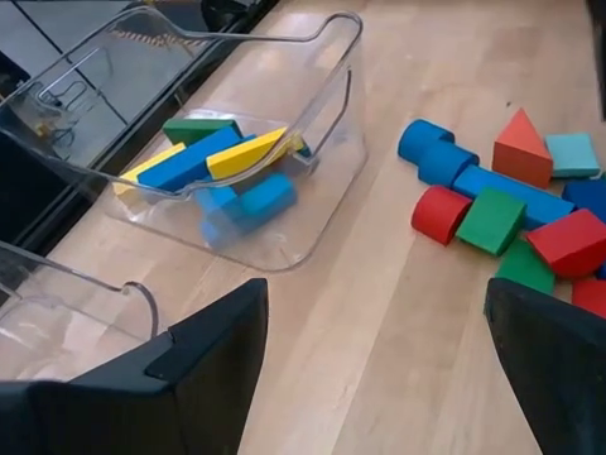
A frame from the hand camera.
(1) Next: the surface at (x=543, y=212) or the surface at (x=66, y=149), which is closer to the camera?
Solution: The surface at (x=543, y=212)
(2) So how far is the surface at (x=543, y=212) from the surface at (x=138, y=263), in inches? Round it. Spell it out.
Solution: Twelve inches
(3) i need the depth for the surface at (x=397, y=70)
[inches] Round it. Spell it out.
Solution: Sixteen inches
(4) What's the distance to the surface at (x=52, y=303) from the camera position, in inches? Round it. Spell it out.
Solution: Thirteen inches
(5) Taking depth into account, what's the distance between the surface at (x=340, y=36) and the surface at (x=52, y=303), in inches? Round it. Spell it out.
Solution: Sixteen inches
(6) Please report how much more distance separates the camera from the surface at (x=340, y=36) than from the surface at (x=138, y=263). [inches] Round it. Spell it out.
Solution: Six inches
